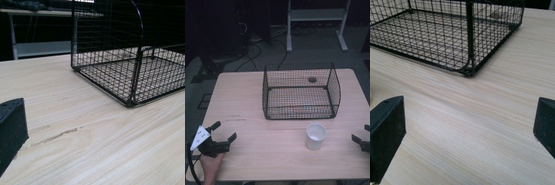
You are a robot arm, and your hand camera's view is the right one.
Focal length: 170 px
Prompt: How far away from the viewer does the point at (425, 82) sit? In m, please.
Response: approx. 0.230 m

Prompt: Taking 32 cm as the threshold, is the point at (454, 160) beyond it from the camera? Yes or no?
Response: no

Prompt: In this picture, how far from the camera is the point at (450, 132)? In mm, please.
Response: approx. 169 mm

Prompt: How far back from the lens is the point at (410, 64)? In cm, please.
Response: approx. 26.4 cm

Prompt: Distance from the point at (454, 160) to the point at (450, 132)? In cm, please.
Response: approx. 3.0 cm

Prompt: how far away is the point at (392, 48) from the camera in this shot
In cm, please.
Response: approx. 30.8 cm

